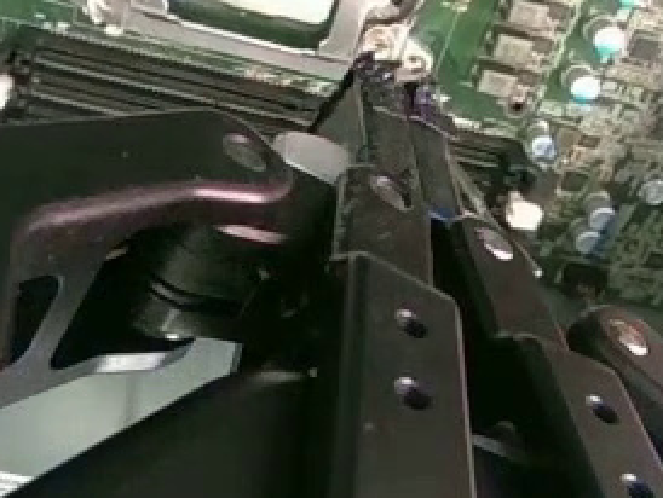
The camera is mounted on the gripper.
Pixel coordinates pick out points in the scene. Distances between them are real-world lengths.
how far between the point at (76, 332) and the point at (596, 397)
2.1 inches.
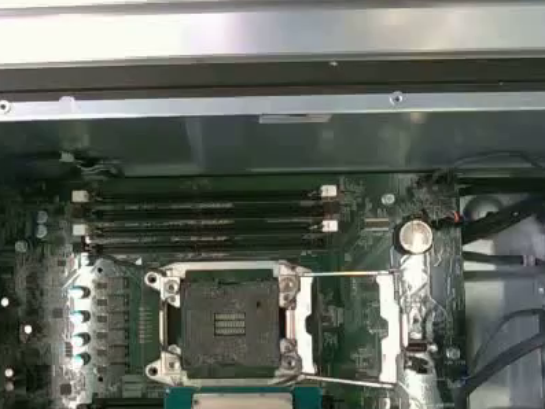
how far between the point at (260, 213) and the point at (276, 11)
6.1 inches.
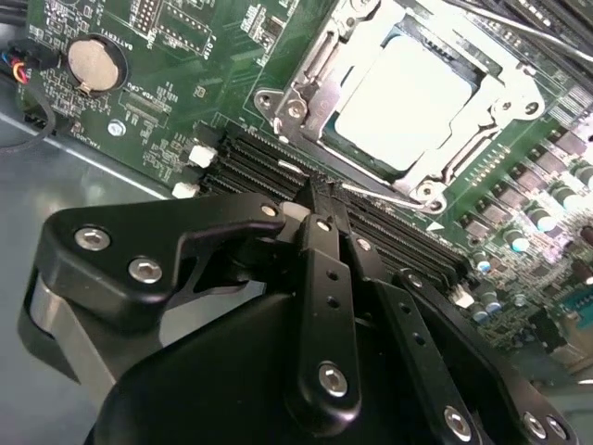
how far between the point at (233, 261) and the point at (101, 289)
1.8 inches.
